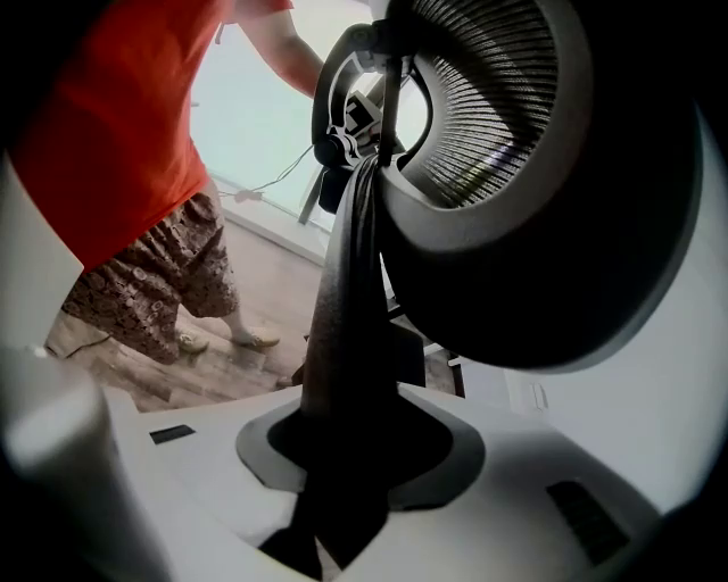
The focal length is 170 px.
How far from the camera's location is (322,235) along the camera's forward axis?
1.43m

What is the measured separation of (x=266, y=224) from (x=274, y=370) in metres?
1.02

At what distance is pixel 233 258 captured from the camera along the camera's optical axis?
0.96 meters

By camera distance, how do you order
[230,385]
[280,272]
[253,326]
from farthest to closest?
1. [280,272]
2. [253,326]
3. [230,385]

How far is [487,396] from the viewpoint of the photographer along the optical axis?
3.556ft

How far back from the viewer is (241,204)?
1107mm

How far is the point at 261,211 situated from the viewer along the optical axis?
117.9cm

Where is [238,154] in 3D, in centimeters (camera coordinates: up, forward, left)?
(109.1, 96.9, 101.2)

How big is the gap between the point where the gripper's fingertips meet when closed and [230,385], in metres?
0.91

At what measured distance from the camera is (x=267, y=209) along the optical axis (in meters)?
1.23

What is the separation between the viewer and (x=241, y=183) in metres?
1.14

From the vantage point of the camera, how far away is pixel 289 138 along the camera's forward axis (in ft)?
3.07

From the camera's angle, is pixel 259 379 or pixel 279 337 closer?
pixel 259 379

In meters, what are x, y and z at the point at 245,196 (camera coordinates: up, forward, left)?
(0.777, 1.146, 0.988)

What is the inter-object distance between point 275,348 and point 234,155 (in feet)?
5.00

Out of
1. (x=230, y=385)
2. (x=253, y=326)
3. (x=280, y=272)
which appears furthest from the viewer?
(x=280, y=272)

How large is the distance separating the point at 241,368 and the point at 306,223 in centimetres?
118.8

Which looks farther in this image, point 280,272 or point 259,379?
point 280,272

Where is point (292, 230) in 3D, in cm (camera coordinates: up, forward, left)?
(48.0, 127.7, 57.6)

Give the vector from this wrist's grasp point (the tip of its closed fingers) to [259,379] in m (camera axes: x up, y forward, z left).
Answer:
(-0.392, 0.615, 0.515)

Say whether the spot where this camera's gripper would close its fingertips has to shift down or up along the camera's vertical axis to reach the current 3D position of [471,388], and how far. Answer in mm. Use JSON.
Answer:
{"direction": "down", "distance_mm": 826}

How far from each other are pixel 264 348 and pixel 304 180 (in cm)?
119.8

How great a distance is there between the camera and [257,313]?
891 mm

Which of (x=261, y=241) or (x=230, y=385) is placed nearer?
(x=230, y=385)

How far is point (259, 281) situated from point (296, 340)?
0.44 metres

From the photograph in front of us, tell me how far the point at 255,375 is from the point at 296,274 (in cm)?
71.0
